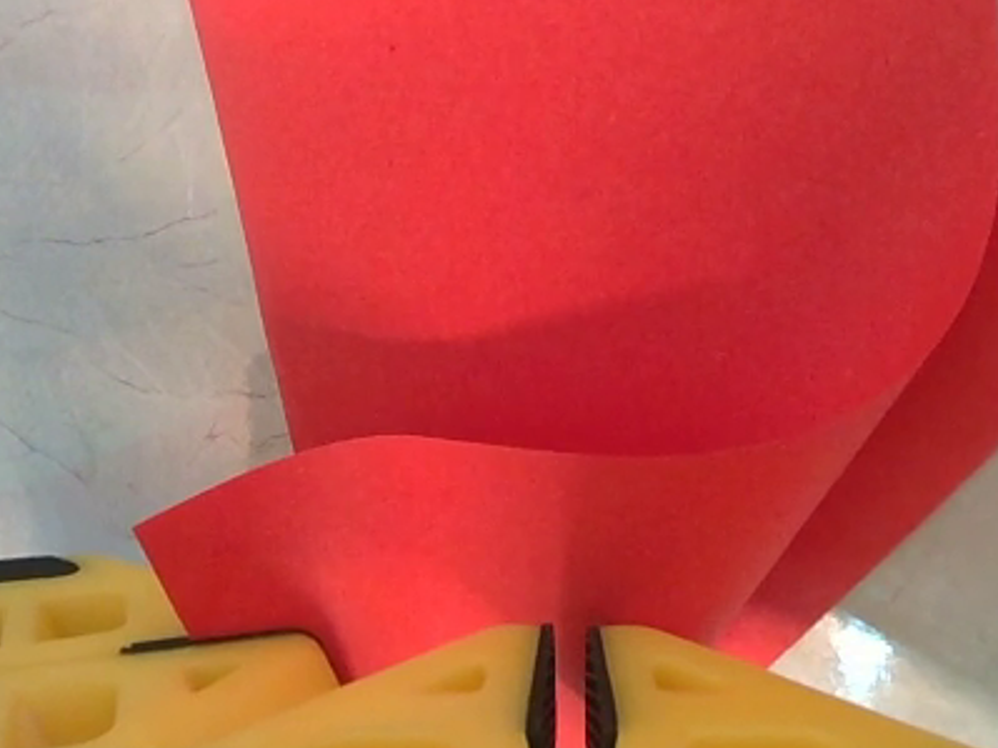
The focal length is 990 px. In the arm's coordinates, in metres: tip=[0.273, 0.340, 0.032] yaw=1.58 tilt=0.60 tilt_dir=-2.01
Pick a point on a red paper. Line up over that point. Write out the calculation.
Red paper: at (596, 1)
Where the gripper would land: (575, 668)
Offset right in the image ≈ -0.006 m, ignoring height (the point only appears right of the landing spot because of the viewpoint)
Offset up in the image ≈ 0.063 m
Image right, in the arm's axes = (cos(yaw), sin(yaw)) = (cos(1.58), sin(1.58)) = (-0.009, 1.000)
Image up, in the arm's axes = (-sin(yaw), cos(yaw)) = (-1.000, -0.009)
Move = offset right × image right + offset up × image up = -0.006 × (-0.009, 1.000) + 0.063 × (-1.000, -0.009) = (-0.063, -0.007) m
Target = tip + move = (0.273, 0.340) + (-0.063, -0.007) = (0.210, 0.333) m
Length of the move = √((-0.063)² + (-0.007)²) = 0.063 m
Already lined up (within 0.02 m)? 0.063 ≥ 0.02, so no
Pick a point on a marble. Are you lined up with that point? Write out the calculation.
Marble: at (18, 361)
Where the gripper would land: (575, 668)
Offset right in the image ≈ -0.124 m
Offset up in the image ≈ 0.010 m
Image right, in the arm's axes = (cos(yaw), sin(yaw)) = (cos(1.58), sin(1.58)) = (-0.009, 1.000)
Image up, in the arm's axes = (-sin(yaw), cos(yaw)) = (-1.000, -0.009)
Move = offset right × image right + offset up × image up = -0.124 × (-0.009, 1.000) + 0.010 × (-1.000, -0.009) = (-0.009, -0.124) m
Target = tip + move = (0.273, 0.340) + (-0.009, -0.124) = (0.264, 0.216) m
Length of the move = √((-0.009)² + (-0.124)²) = 0.124 m
Lined up (within 0.02 m)? 0.124 ≥ 0.02, so no
